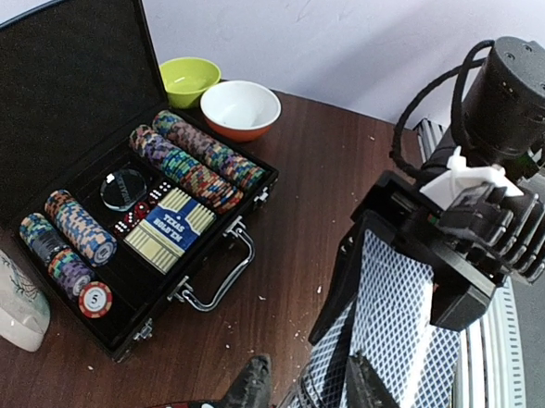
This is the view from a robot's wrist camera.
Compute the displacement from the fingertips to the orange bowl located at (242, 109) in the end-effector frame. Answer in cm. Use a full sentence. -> Along the gripper's own axes, the orange bowl is offset from the fingertips by 10.7 centimeters to the left, 3.2 centimeters up and 42.2 centimeters forward.
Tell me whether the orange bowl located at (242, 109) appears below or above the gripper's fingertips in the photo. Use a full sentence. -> The orange bowl located at (242, 109) appears above the gripper's fingertips in the photo.
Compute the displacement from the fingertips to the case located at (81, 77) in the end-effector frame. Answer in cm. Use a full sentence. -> Along the gripper's own axes, the case is offset from the fingertips by 28.0 centimeters to the left, 11.1 centimeters up and 26.4 centimeters forward.
